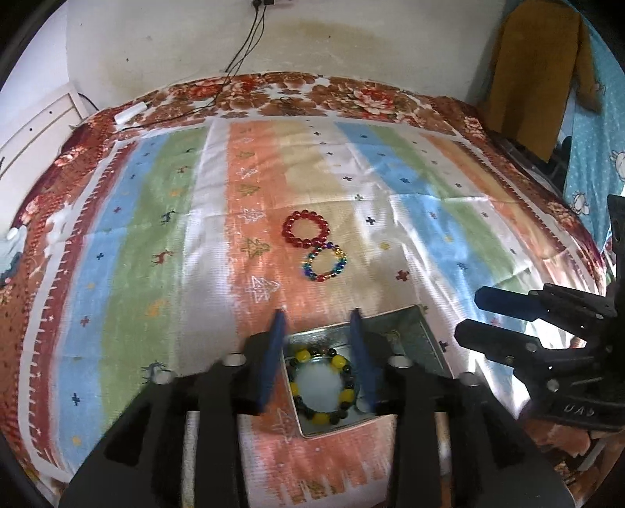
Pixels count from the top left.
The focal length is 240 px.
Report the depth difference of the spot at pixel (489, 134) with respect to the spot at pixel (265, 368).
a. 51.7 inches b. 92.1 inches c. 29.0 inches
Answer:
c. 29.0 inches
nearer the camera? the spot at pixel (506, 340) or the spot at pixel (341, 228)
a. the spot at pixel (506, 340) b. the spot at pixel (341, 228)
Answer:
a. the spot at pixel (506, 340)
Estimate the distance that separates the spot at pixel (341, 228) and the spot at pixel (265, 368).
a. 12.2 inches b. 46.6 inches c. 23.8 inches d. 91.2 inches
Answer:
a. 12.2 inches
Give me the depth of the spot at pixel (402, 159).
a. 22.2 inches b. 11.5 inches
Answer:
a. 22.2 inches
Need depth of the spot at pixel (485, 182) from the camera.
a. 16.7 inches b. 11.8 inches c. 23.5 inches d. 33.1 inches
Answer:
c. 23.5 inches
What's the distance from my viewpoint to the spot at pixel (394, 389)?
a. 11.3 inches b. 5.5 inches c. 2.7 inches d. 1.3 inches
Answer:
c. 2.7 inches
